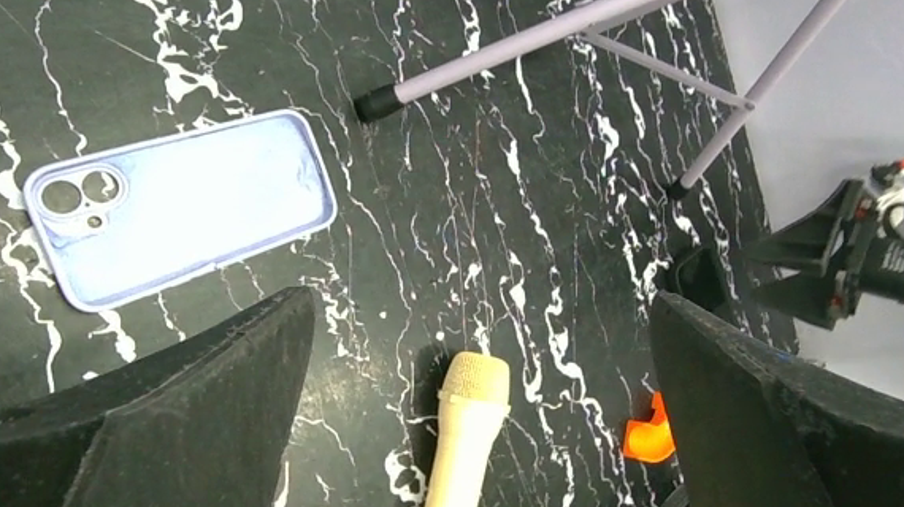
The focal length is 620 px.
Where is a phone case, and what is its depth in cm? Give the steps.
Pixel: (135, 219)
Edges: (44, 250), (318, 149)
Size in pixels = sqrt((318 - 44)^2 + (250 - 149)^2) = 292 px
Actual size ≈ 15.2 cm
Depth = focal length * actual size / size in pixels = 620 * 15.2 / 292 = 32.3 cm
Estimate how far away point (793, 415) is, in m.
0.081
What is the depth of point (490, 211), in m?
0.481
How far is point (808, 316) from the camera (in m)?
0.629
